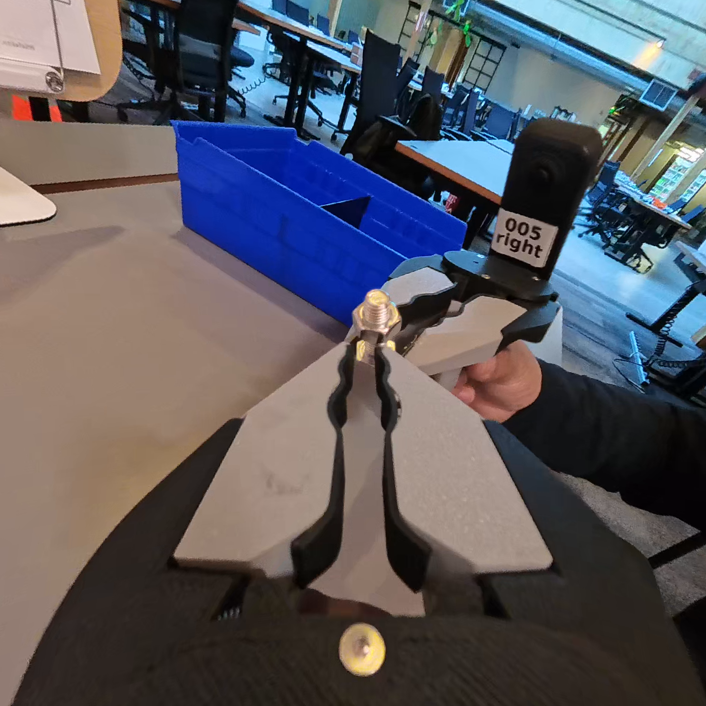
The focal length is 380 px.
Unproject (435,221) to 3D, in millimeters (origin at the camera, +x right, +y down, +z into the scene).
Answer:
(112, -170, 516)

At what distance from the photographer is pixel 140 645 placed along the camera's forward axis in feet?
0.168

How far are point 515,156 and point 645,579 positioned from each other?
0.229 m

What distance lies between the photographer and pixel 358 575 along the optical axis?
216 mm

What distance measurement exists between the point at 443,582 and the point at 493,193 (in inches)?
70.43

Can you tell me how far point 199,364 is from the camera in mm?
304

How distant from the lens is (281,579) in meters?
0.065

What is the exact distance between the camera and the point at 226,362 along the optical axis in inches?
12.46

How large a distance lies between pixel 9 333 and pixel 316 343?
0.224m

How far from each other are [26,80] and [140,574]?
37.8 cm

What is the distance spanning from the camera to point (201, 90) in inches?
110.65

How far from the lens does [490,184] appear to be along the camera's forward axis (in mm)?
1733

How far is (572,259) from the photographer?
15.141 feet

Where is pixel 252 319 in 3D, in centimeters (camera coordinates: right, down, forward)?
(-9.3, -3.0, 37.1)

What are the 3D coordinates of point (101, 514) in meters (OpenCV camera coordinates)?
(-0.131, 0.086, 0.200)

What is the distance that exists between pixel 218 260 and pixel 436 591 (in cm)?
42.5

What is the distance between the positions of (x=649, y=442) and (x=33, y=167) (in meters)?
0.697

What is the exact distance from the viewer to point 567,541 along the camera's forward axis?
0.063 m
